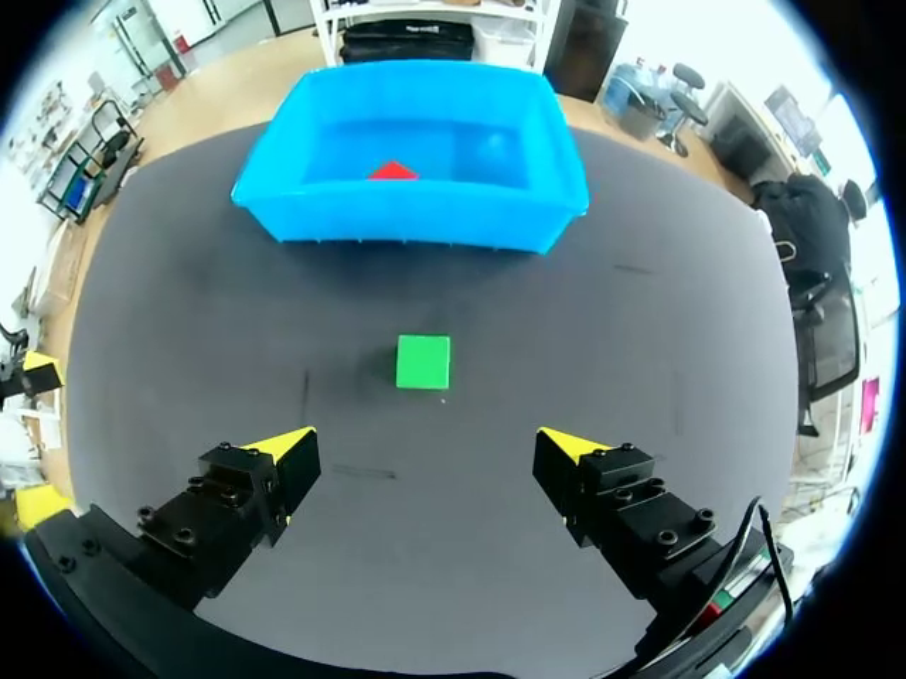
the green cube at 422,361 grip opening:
0.031m
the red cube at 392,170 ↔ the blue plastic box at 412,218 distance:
0.049m
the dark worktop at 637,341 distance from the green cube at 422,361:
0.172m
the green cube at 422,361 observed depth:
0.170m
